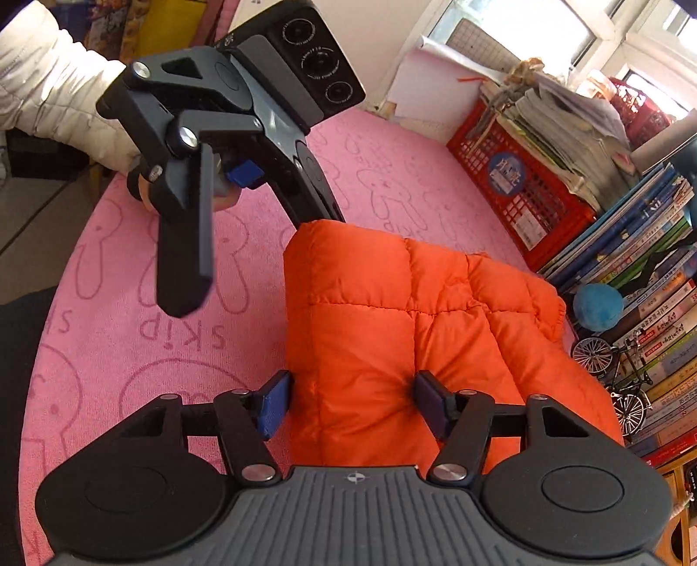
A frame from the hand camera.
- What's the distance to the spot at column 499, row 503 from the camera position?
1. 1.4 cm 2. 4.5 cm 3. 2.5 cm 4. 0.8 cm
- 2
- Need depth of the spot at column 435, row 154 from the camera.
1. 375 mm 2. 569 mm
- 2
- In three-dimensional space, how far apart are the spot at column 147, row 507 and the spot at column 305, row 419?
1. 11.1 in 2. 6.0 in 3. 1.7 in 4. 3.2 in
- 4
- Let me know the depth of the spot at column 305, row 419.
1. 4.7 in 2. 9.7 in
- 1
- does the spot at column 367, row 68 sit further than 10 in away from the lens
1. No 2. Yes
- 2
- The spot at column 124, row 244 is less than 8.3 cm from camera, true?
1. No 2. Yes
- 1
